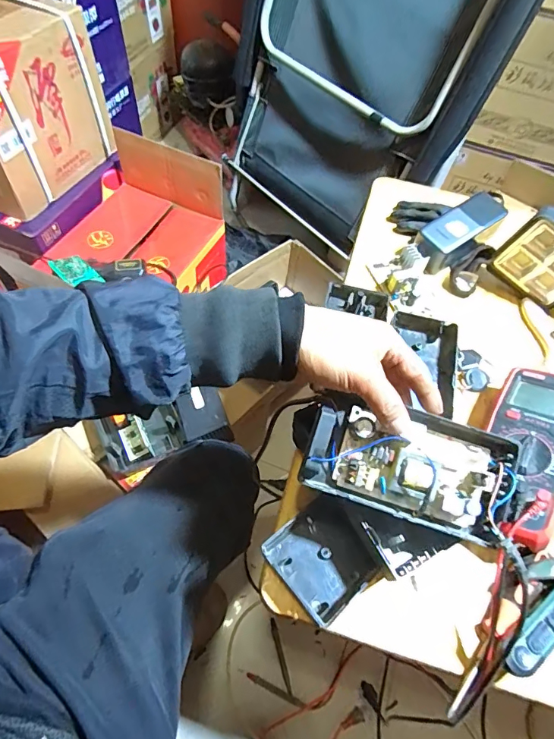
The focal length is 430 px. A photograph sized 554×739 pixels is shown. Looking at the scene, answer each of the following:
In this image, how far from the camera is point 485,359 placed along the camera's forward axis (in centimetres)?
54.9

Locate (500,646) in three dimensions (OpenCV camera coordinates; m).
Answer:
(0.186, 0.230, 0.361)

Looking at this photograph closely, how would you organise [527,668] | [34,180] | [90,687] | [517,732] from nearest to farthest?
[527,668] < [90,687] < [517,732] < [34,180]

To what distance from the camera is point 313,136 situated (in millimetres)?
1066

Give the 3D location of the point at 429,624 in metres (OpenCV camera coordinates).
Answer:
(0.141, 0.236, 0.404)

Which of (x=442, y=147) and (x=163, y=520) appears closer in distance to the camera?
(x=163, y=520)

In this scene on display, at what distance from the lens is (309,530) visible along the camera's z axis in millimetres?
420

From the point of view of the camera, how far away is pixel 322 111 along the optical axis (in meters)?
1.009

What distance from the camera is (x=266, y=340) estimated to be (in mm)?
321

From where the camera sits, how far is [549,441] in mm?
422

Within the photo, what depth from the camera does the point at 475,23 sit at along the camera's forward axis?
718mm

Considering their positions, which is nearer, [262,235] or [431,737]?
[431,737]

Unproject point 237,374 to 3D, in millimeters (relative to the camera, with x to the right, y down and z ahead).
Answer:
(-31, 4, 340)

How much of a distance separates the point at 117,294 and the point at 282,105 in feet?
3.244

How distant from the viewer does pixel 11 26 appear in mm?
755

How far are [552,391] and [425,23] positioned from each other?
2.507ft

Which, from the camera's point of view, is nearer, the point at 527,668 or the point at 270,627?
the point at 527,668

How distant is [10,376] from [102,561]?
0.938 feet

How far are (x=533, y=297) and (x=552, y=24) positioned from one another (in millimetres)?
822

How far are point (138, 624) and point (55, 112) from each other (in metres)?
0.925

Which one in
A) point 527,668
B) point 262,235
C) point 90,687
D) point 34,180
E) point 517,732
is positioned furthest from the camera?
point 262,235

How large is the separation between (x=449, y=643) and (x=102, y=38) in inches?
57.94

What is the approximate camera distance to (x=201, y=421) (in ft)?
2.267
